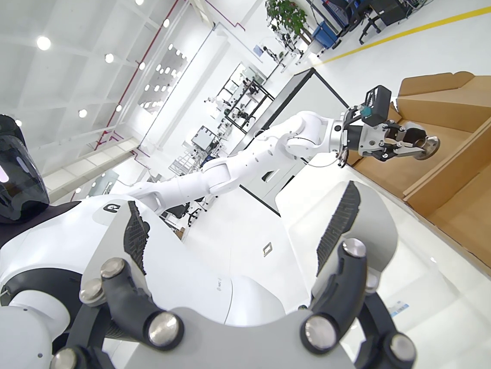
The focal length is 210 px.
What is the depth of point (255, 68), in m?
5.631
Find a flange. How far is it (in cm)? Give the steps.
Position in the image: (429, 145)
Endpoints: (420, 160), (437, 137)
Size in the image = √((437 − 420)² + (160 − 137)²) = 29 px
Real size ≈ 5.3 cm
Depth = focal length × real size / size in the image = 210 × 5.3 / 29 = 38.4 cm
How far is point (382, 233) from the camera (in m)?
0.076
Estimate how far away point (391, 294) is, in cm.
35.9
